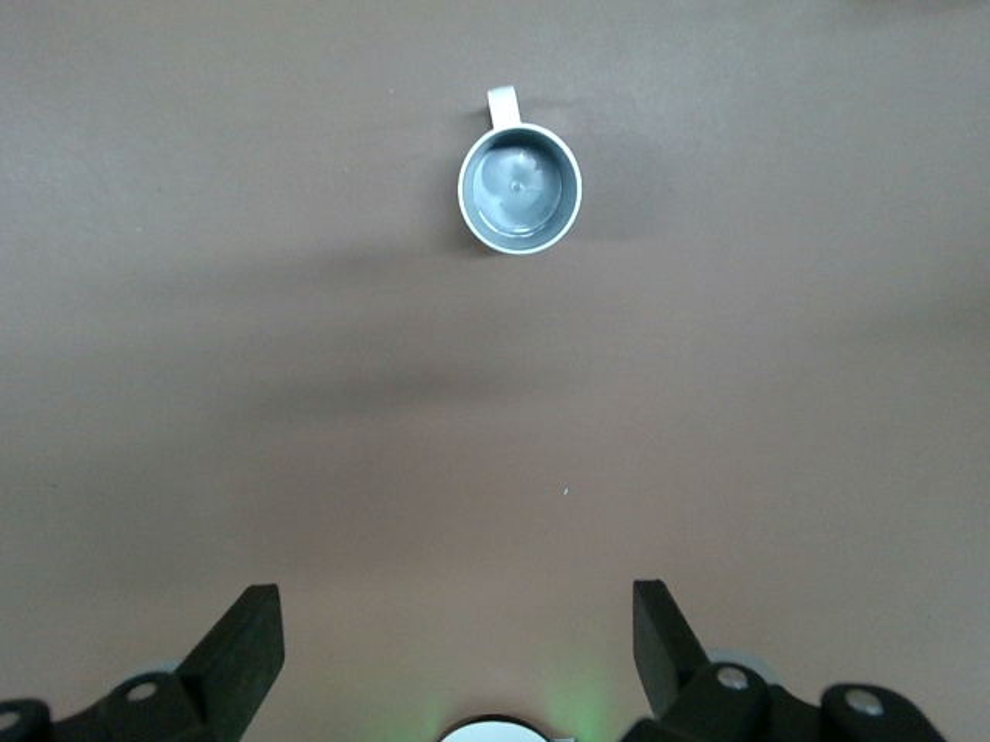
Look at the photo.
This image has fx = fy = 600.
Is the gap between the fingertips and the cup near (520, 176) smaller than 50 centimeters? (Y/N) Y
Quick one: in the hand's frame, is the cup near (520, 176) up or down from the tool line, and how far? 17.9 centimeters up
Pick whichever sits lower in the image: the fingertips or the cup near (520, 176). the fingertips
